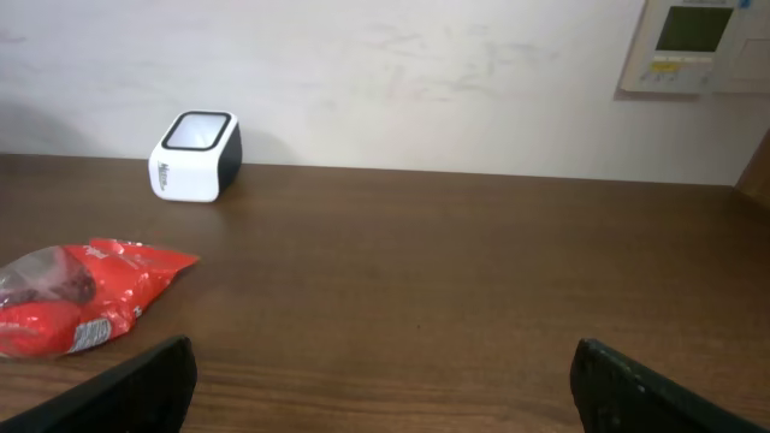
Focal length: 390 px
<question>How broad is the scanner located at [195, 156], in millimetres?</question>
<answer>About 115 mm.</answer>
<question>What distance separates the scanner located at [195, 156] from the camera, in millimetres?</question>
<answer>About 489 mm.</answer>
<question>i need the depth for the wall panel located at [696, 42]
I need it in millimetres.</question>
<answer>About 545 mm.</answer>
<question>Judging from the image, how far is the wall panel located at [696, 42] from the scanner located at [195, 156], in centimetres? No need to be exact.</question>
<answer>About 70 cm.</answer>
